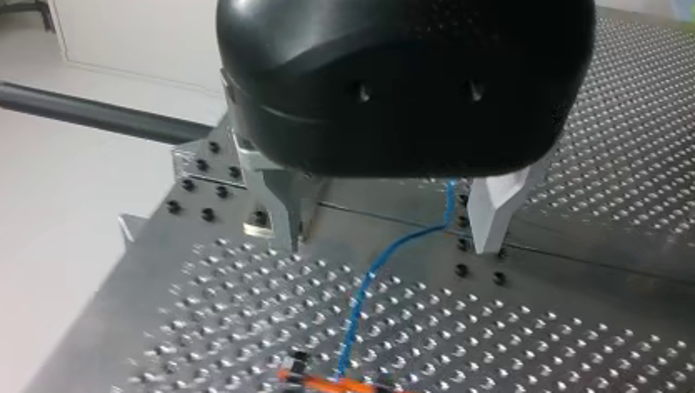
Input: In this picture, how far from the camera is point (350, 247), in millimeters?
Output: 410 mm
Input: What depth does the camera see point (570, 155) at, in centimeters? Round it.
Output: 56 cm
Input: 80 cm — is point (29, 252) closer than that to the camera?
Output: no
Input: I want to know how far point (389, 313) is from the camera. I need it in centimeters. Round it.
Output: 36 cm
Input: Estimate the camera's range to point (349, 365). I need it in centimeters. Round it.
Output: 33 cm
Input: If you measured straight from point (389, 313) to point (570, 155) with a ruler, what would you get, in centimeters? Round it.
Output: 32 cm
